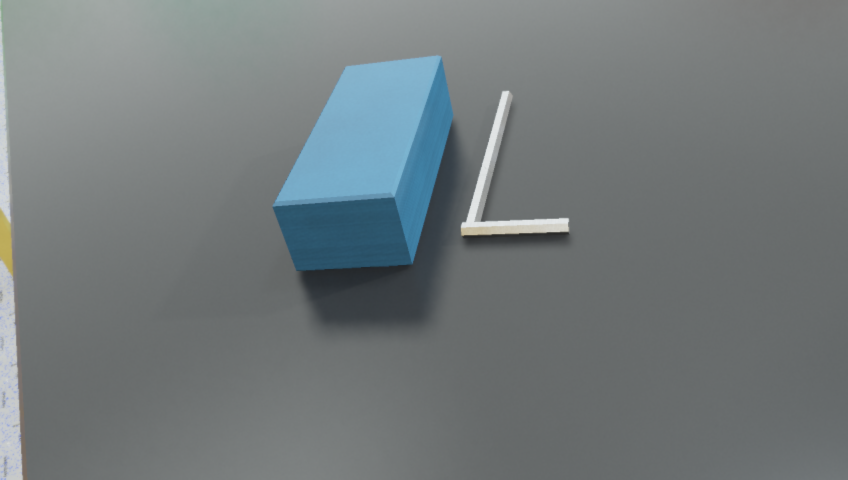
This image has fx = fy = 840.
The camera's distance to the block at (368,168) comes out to 228 mm.
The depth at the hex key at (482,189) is 245 mm.
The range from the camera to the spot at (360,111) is 256 mm.
